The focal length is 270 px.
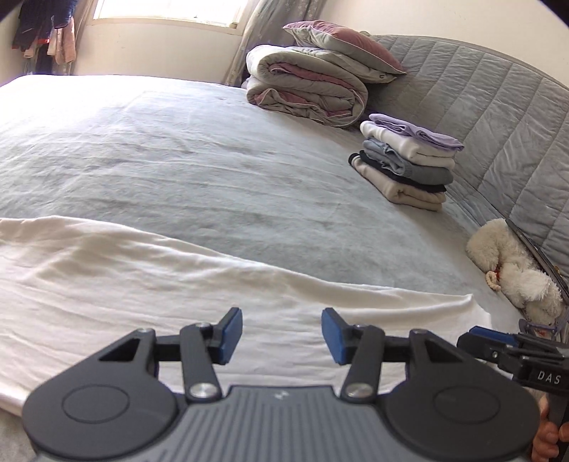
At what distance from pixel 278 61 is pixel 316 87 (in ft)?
0.64

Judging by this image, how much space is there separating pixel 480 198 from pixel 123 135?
0.93 meters

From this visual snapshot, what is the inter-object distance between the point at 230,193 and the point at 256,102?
0.80 metres

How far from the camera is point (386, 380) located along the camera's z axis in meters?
0.18

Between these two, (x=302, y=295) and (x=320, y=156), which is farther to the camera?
(x=320, y=156)

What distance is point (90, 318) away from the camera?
0.14 m

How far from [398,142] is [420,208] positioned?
17.4cm

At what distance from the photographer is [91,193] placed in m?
0.25

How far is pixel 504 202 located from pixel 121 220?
34.95 inches

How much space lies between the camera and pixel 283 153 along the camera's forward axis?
531 mm

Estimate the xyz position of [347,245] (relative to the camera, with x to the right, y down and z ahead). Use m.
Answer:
(0.082, -0.007, 0.323)

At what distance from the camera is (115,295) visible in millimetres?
163

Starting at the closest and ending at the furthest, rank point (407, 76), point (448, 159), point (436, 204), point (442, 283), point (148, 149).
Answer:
point (442, 283), point (148, 149), point (448, 159), point (436, 204), point (407, 76)

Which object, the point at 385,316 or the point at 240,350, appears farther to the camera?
the point at 385,316

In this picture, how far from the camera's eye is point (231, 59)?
6.463 feet

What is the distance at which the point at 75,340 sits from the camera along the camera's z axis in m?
0.12

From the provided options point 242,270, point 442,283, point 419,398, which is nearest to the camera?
point 419,398

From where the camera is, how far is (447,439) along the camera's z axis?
38 mm

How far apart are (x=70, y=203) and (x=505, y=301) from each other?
689mm

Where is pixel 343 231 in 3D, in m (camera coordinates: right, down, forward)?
(0.085, -0.026, 0.353)

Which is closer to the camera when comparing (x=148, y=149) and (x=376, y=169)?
(x=148, y=149)

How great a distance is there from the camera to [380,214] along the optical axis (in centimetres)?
44.9

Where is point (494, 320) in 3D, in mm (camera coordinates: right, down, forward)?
(327, 107, 300)
